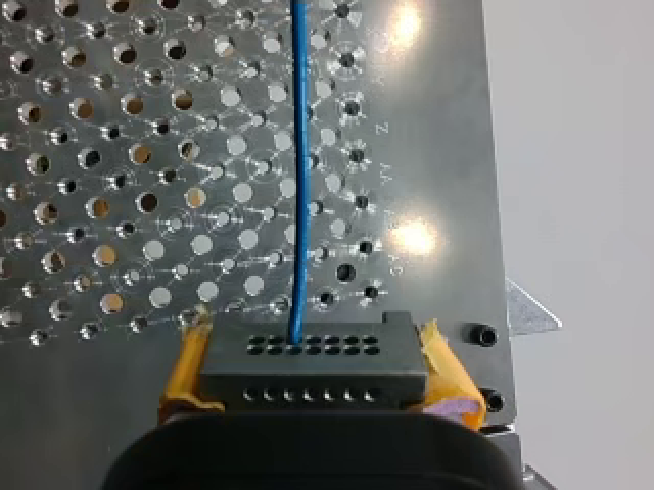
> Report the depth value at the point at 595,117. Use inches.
about 11.9 inches
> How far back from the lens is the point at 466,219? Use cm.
about 27.6 centimetres
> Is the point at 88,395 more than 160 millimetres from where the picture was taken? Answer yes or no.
yes
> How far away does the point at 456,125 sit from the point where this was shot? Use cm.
about 27.3 centimetres
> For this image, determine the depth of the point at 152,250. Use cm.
about 25.4 centimetres
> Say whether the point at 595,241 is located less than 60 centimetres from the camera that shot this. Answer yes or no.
yes
